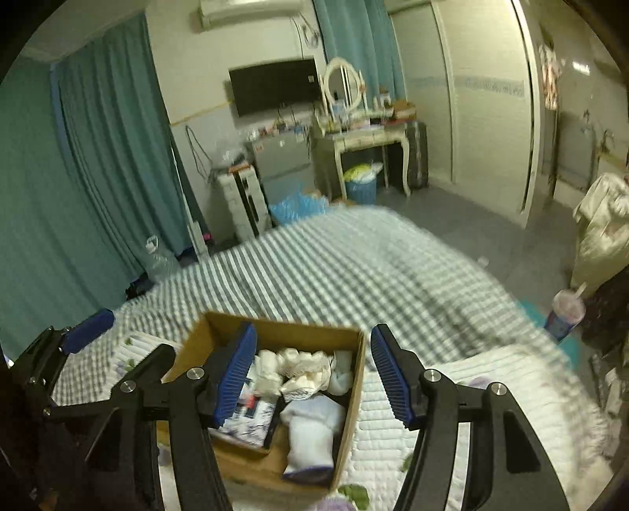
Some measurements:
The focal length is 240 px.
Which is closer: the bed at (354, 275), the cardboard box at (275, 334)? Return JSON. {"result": "cardboard box"}
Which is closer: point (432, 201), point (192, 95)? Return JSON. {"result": "point (192, 95)"}
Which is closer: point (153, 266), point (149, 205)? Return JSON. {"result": "point (153, 266)"}
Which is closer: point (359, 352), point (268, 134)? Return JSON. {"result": "point (359, 352)"}
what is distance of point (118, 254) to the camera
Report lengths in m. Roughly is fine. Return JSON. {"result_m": 1.6}
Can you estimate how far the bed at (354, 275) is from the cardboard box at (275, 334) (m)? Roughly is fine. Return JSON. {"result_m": 0.2}
